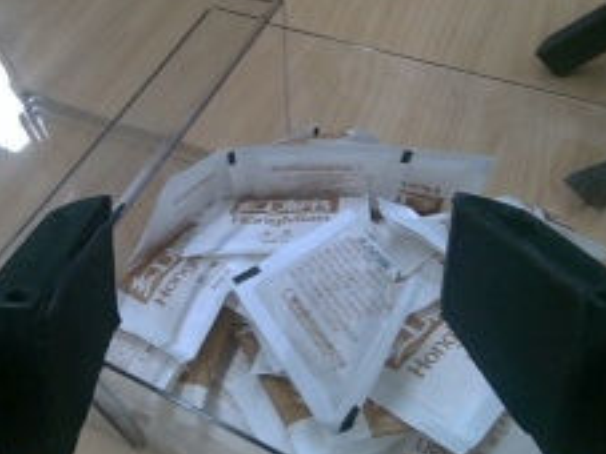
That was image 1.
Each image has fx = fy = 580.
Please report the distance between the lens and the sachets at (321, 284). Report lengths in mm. 189
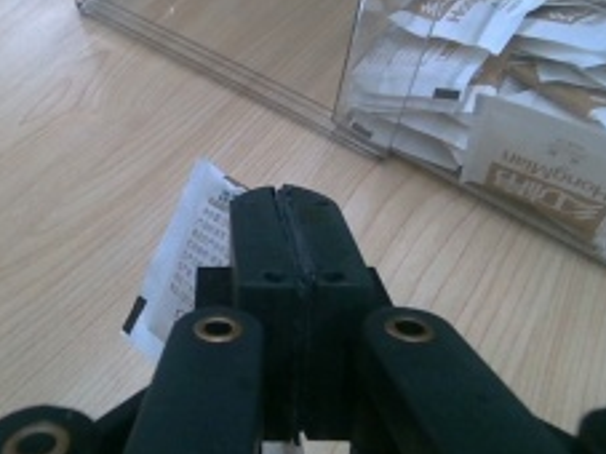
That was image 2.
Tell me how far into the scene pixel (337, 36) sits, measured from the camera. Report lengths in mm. 309
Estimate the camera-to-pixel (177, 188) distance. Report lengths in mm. 246
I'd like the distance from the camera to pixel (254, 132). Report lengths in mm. 268
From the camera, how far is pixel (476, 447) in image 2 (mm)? 58
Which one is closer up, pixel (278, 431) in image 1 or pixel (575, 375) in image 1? pixel (575, 375) in image 1
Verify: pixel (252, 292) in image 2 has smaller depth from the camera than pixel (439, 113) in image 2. yes
